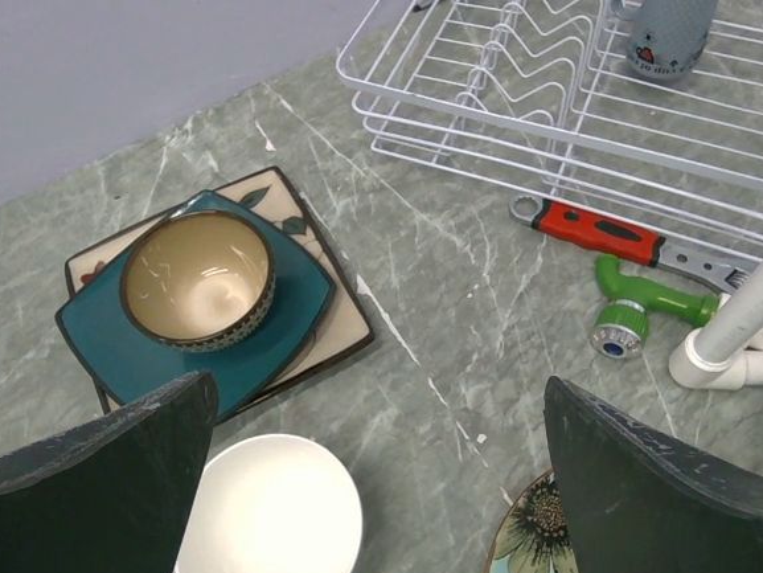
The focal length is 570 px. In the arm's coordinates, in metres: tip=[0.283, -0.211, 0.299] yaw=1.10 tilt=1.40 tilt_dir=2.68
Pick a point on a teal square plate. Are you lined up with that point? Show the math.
Teal square plate: pixel (113, 347)
Going straight down, the gripper lands at: (416, 546)
Error right in the picture ≈ -0.235 m
Error up in the picture ≈ 0.141 m
Picture right, in the arm's axes = (cos(yaw), sin(yaw)) = (cos(1.10), sin(1.10)) = (0.454, 0.891)
Picture up, in the arm's axes = (-sin(yaw), cos(yaw)) = (-0.891, 0.454)
Move = error right * picture right + error up * picture up = -0.235 * (0.454, 0.891) + 0.141 * (-0.891, 0.454) = (-0.232, -0.145) m
Target = tip + move = (0.283, -0.211) + (-0.232, -0.145) = (0.051, -0.356) m
Length of the move = sqrt((-0.232)^2 + (-0.145)^2) = 0.274 m
Lined up (within 0.02 m)? 0.274 >= 0.02, so no
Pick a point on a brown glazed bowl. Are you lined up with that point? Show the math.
Brown glazed bowl: pixel (199, 278)
Going straight down, the gripper lands at: (416, 546)
Error right in the picture ≈ -0.170 m
Error up in the picture ≈ 0.192 m
Picture right, in the arm's axes = (cos(yaw), sin(yaw)) = (cos(1.10), sin(1.10)) = (0.454, 0.891)
Picture up, in the arm's axes = (-sin(yaw), cos(yaw)) = (-0.891, 0.454)
Move = error right * picture right + error up * picture up = -0.170 * (0.454, 0.891) + 0.192 * (-0.891, 0.454) = (-0.248, -0.064) m
Target = tip + move = (0.283, -0.211) + (-0.248, -0.064) = (0.035, -0.275) m
Length of the move = sqrt((-0.248)^2 + (-0.064)^2) = 0.256 m
Lined up (within 0.02 m)? 0.256 >= 0.02, so no
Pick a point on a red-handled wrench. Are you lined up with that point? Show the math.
Red-handled wrench: pixel (583, 232)
Going straight down, the gripper lands at: (416, 546)
Error right in the picture ≈ 0.144 m
Error up in the picture ≈ 0.246 m
Picture right, in the arm's axes = (cos(yaw), sin(yaw)) = (cos(1.10), sin(1.10)) = (0.454, 0.891)
Picture up, in the arm's axes = (-sin(yaw), cos(yaw)) = (-0.891, 0.454)
Move = error right * picture right + error up * picture up = 0.144 * (0.454, 0.891) + 0.246 * (-0.891, 0.454) = (-0.154, 0.240) m
Target = tip + move = (0.283, -0.211) + (-0.154, 0.240) = (0.129, 0.029) m
Length of the move = sqrt((-0.154)^2 + 0.240^2) = 0.285 m
Lined up (within 0.02 m)? 0.285 >= 0.02, so no
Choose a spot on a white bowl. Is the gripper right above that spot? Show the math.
White bowl: pixel (267, 533)
Going straight down, the gripper lands at: (416, 546)
Error right in the picture ≈ -0.099 m
Error up in the picture ≈ 0.005 m
Picture right, in the arm's axes = (cos(yaw), sin(yaw)) = (cos(1.10), sin(1.10)) = (0.454, 0.891)
Picture up, in the arm's axes = (-sin(yaw), cos(yaw)) = (-0.891, 0.454)
Move = error right * picture right + error up * picture up = -0.099 * (0.454, 0.891) + 0.005 * (-0.891, 0.454) = (-0.049, -0.086) m
Target = tip + move = (0.283, -0.211) + (-0.049, -0.086) = (0.234, -0.297) m
Length of the move = sqrt((-0.049)^2 + (-0.086)^2) = 0.099 m
Lined up (within 0.02 m)? 0.099 >= 0.02, so no
